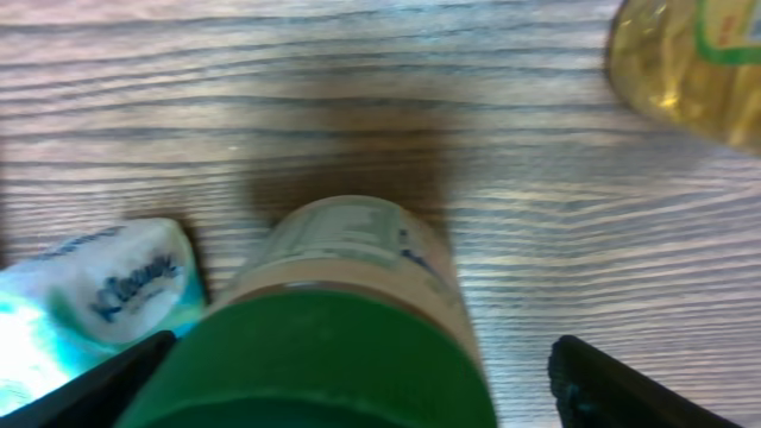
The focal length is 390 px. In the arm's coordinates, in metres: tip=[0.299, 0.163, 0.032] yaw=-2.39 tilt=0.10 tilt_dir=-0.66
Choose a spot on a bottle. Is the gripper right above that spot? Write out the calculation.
Bottle: at (685, 42)
Spot straight below the gripper: (379, 275)
Error right in the image ≈ 0.065 m
Error up in the image ≈ 0.072 m
Image right, in the arm's axes = (cos(yaw), sin(yaw)) = (cos(-2.39), sin(-2.39)) = (-0.731, -0.683)
Image up, in the arm's axes = (-sin(yaw), cos(yaw)) = (0.683, -0.731)
Move = error right × image right + error up × image up = 0.065 × (-0.731, -0.683) + 0.072 × (0.683, -0.731) = (0.002, -0.097) m
Target = tip + move = (0.299, 0.163) + (0.002, -0.097) = (0.301, 0.066) m
Distance to move = √(0.002² + (-0.097)²) = 0.097 m
Lined up (within 0.02 m)? 0.097 ≥ 0.02, so no
